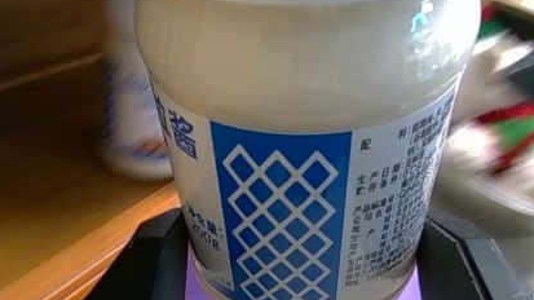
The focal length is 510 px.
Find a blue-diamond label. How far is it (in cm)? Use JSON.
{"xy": [307, 220], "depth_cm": 7.9}
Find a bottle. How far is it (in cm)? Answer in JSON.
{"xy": [309, 16], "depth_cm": 6.0}
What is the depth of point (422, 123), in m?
0.07
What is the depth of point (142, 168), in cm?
29.0
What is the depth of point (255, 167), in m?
0.07
